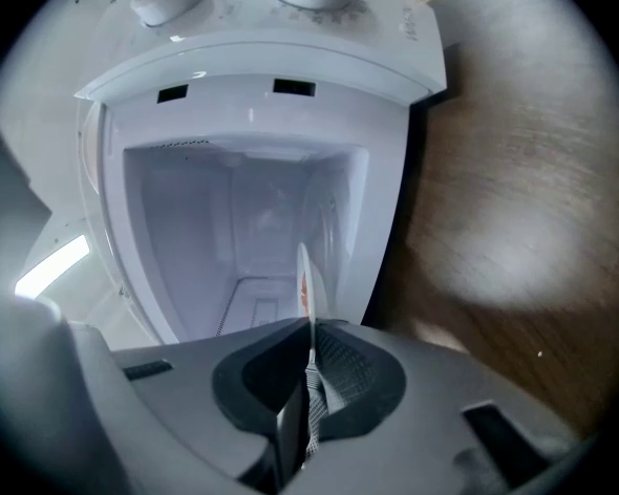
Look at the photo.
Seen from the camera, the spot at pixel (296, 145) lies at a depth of 0.107 m.
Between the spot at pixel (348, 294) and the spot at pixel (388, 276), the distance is 0.043 m.
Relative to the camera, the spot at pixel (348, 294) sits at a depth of 0.136 m.
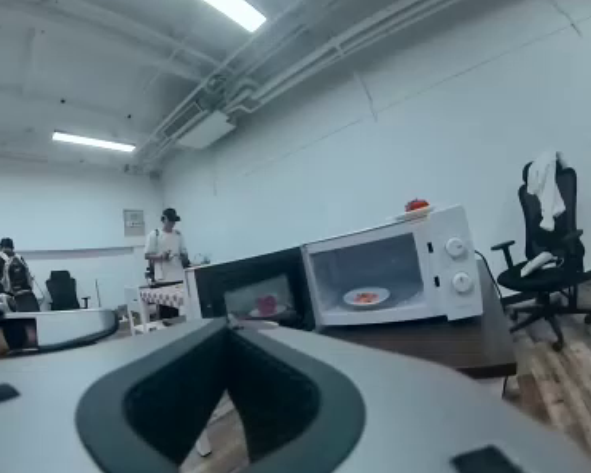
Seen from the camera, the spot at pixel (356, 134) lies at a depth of 2.570 m.
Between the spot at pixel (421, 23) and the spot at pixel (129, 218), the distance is 5.427 m.
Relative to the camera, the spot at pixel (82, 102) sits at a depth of 2.127 m.
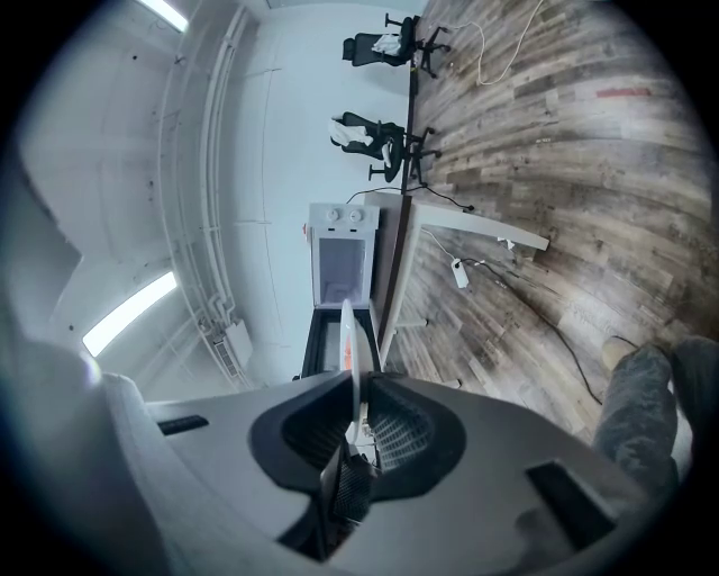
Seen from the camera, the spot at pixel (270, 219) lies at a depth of 2.338 m.
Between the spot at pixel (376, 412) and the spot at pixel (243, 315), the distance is 3.831 m.
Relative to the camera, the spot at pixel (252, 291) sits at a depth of 2.831 m.
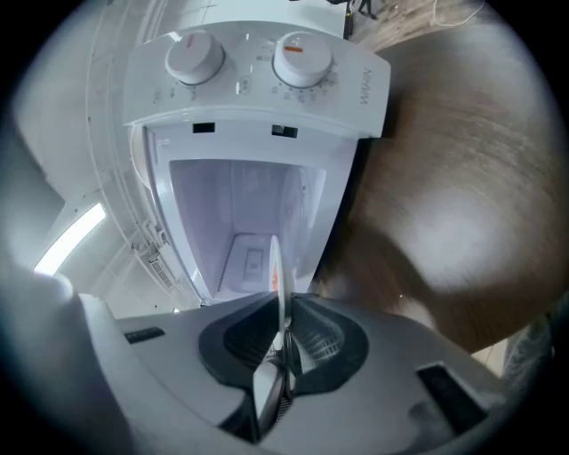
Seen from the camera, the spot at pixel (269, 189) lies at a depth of 0.407 m.
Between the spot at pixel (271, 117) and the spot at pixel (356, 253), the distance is 0.172 m.
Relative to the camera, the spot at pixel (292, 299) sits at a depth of 0.100 m.
